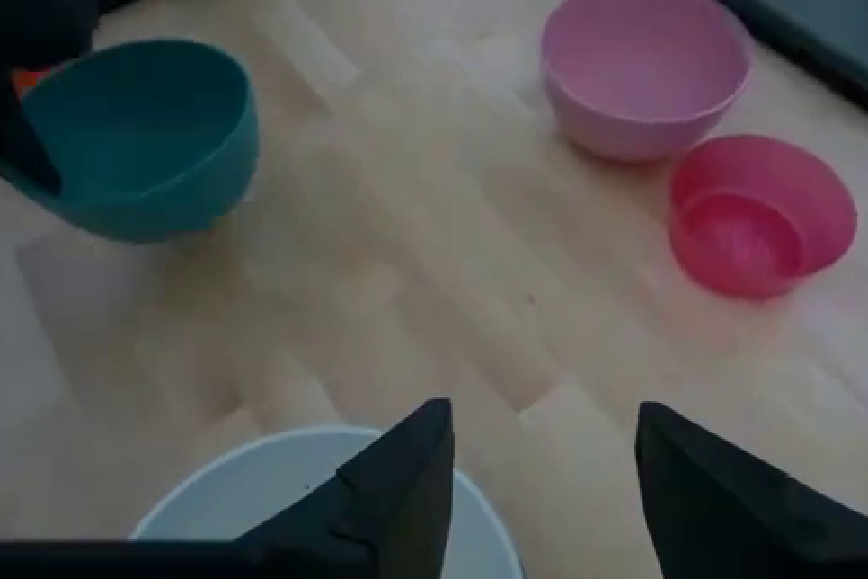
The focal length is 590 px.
What tool-frame translation puts the tip on the pink bowl at (644,56)?
right: 11.4cm, up: 9.4cm and forward: 41.5cm
How far ahead, along the approach direction, is the white bowl at (263,475) from the gripper fingers?
approx. 12.7cm
In this wrist-cam shot, is the white bowl at (263,475) on the left or the right side of the fingers?
left
Should the gripper go up or down in the onboard camera view so it's aimed squarely at the white bowl at (263,475)?
down
